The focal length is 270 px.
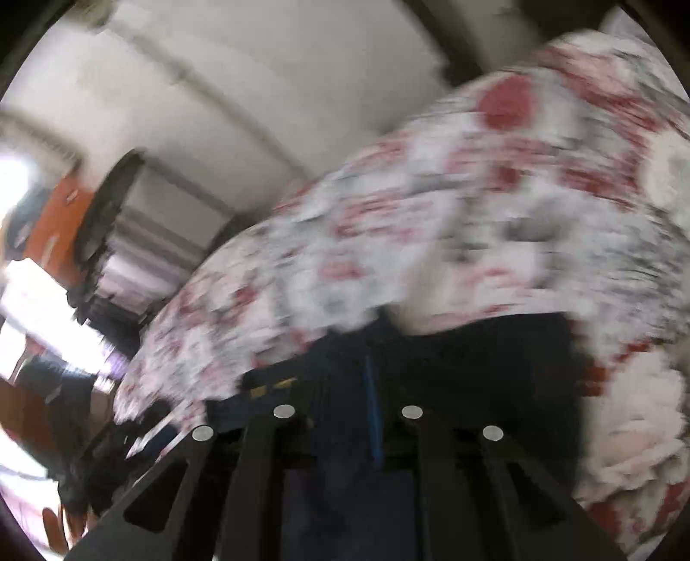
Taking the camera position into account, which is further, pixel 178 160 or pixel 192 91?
pixel 178 160

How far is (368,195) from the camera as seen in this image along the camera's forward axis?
0.696 feet

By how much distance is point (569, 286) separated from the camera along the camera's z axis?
0.111 meters

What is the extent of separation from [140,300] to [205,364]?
42.34 inches

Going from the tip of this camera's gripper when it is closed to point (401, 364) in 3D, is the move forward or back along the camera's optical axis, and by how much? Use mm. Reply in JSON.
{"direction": "forward", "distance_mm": 26}

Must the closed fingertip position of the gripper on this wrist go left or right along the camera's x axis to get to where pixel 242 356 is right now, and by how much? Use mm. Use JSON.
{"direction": "left", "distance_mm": 119}

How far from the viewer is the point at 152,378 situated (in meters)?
0.417

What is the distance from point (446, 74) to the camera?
40.0 cm

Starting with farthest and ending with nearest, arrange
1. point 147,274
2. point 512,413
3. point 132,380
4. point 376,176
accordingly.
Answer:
1. point 147,274
2. point 132,380
3. point 376,176
4. point 512,413

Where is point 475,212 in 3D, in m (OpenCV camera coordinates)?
(0.083, -0.052, 0.153)

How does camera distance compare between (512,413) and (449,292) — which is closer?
(512,413)

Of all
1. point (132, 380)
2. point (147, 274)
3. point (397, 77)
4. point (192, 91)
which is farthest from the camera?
point (147, 274)

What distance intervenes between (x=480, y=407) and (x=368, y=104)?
62.1 cm

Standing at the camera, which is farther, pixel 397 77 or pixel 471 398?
pixel 397 77

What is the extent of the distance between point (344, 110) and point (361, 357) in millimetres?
566

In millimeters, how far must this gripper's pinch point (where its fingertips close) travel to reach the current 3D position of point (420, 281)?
76

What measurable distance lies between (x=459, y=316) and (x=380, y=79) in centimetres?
56.2

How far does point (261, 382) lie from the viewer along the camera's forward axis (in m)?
0.233

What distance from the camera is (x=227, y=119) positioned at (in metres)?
0.377

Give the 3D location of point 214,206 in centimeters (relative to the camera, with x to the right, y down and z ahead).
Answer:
(-41.6, -27.1, 73.3)

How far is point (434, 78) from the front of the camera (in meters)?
0.436

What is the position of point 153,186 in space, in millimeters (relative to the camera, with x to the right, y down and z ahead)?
(-611, -336, 627)

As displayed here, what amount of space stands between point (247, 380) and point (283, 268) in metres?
0.119

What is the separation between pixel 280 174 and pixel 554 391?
0.764m

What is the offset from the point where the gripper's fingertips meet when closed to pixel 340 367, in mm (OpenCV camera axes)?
(-5, 16, 56)

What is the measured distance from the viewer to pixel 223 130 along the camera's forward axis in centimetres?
54.8

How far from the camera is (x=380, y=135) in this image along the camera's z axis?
0.569 metres
